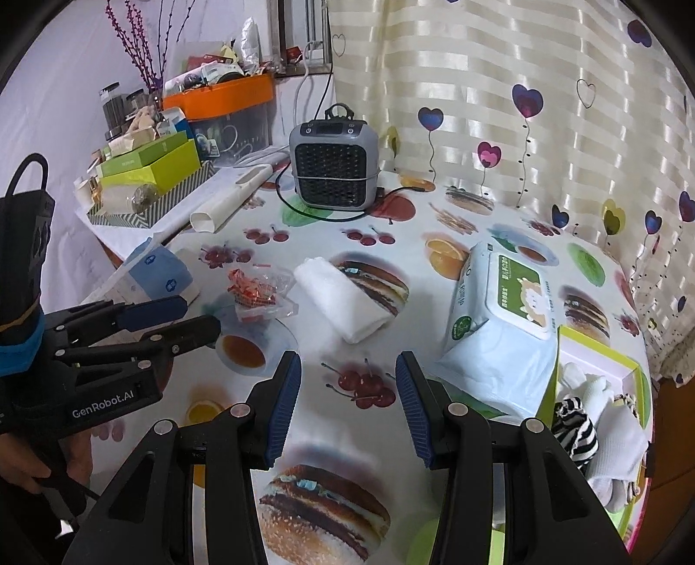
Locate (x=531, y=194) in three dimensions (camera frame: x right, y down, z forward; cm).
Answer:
(37.8, -19.8, 42.0)

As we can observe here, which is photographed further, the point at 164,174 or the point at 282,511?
the point at 164,174

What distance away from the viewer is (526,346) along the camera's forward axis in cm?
16.3

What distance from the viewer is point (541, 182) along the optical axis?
38.9 cm

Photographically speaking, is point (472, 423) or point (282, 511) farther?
point (282, 511)

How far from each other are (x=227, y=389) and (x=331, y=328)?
0.367ft

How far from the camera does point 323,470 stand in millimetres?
165

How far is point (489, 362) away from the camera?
17.1 cm

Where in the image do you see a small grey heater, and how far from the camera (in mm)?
(335,167), 321 mm

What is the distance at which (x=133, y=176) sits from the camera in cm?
37.8

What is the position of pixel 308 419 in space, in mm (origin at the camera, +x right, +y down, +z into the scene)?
(-29, 101, 193)

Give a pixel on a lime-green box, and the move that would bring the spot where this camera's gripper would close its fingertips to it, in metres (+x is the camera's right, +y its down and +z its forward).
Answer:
[550, 391], offset (0.173, 0.049, 0.037)

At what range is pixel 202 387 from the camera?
0.206m

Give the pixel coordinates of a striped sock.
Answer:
(576, 430)

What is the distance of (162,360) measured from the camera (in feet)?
0.370

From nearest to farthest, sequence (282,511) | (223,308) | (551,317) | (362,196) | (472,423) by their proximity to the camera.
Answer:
(472,423) → (282,511) → (551,317) → (223,308) → (362,196)

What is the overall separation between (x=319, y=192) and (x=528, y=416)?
35.9cm

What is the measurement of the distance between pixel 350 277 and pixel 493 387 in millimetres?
185

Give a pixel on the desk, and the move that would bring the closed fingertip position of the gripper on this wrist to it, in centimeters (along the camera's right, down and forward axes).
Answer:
[435, 226], offset (12.8, -13.0, 23.5)

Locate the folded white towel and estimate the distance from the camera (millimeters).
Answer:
(343, 300), 242 millimeters

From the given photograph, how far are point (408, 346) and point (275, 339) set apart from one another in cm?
12.3

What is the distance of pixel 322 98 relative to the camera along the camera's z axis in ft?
1.529
